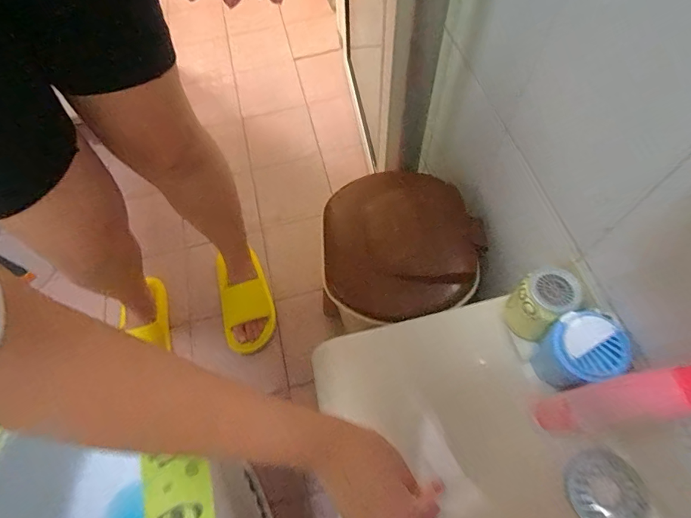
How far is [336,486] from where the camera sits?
340 mm

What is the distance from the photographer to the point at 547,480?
45.4cm

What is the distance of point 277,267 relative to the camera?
1013 millimetres

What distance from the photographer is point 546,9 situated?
0.44m

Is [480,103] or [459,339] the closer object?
[459,339]

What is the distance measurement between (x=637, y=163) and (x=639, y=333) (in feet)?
0.55

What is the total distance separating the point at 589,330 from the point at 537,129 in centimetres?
24.6

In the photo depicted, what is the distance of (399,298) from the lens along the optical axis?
2.004ft

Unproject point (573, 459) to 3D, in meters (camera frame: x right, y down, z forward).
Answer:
(0.257, 0.227, 0.462)

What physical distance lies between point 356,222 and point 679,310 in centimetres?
44.0

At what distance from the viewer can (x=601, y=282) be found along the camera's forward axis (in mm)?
439

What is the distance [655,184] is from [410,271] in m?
0.33

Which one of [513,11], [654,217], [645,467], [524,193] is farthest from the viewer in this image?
[524,193]

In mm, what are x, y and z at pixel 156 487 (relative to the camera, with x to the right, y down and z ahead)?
(-209, 253, 436)

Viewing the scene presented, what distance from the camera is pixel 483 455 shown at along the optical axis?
464mm

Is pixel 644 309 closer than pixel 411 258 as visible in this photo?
Yes

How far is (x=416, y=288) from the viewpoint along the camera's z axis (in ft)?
2.04

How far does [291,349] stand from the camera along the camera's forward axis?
0.92 m

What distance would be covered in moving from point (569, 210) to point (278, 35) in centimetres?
126.8

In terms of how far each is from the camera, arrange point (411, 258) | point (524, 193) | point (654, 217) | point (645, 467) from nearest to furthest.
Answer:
point (654, 217) → point (645, 467) → point (524, 193) → point (411, 258)

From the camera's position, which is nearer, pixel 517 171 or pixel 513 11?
pixel 513 11

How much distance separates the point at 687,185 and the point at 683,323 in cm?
12.2

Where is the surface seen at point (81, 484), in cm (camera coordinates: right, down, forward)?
(-41.3, 35.2, 61.4)
